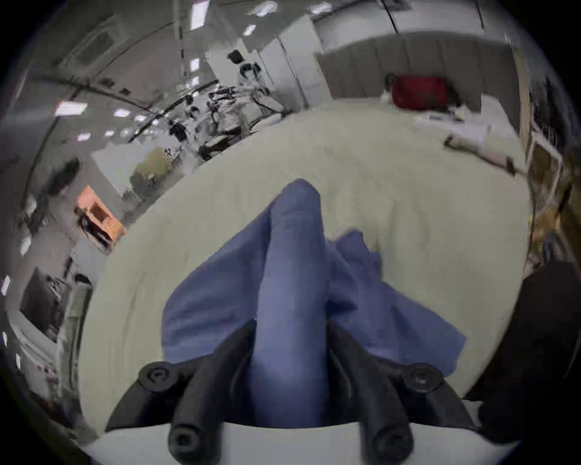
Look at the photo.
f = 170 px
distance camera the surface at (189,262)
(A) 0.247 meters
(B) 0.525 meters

(A) 0.247 meters

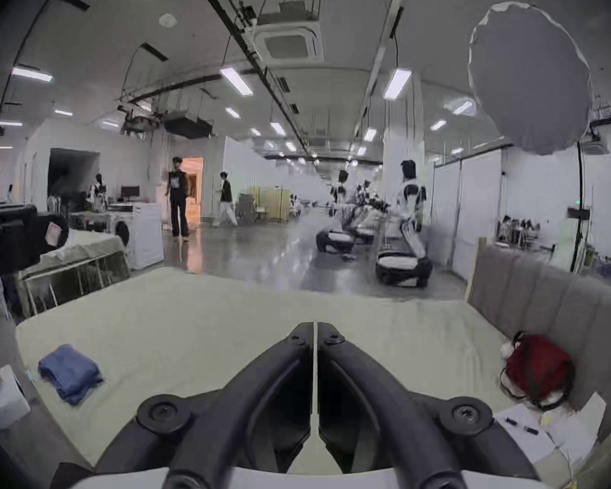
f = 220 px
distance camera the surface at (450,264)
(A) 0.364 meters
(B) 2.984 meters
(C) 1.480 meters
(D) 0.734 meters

(B) 2.984 meters

